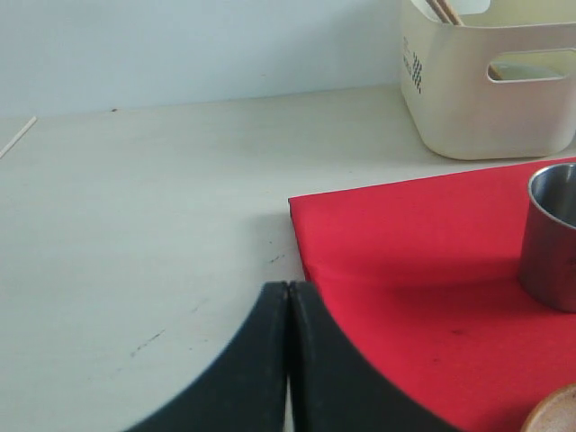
- Tell me the along-axis distance from the gripper's tips to the red cloth at [410, 261]. Reply in plain English.
- 20.6 centimeters more.
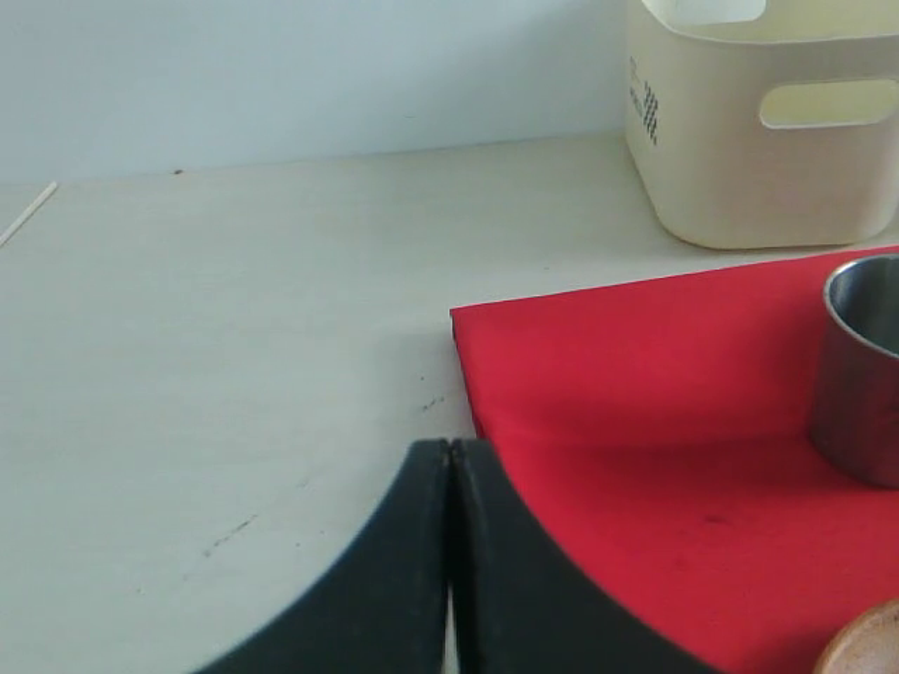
- Tell me the along-axis distance from the gripper's tips to the red cloth at [641, 407]. Reply in plain English.
- 20.8 centimeters more.
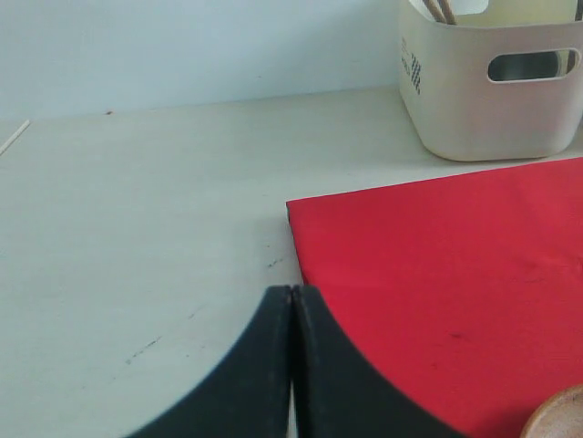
- Tell me the along-axis distance from the gripper's tips to the red cloth at [450, 277]. Reply in plain English.
- 19.1 centimeters more.
